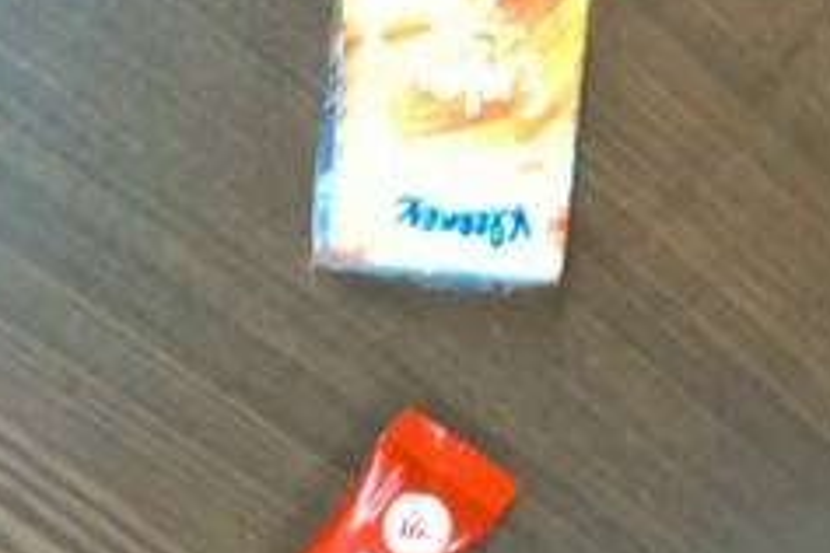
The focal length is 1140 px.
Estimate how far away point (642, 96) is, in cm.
27.8
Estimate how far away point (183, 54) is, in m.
0.251
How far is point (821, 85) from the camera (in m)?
0.291
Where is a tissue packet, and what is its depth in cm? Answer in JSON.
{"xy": [457, 96], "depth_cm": 23.9}
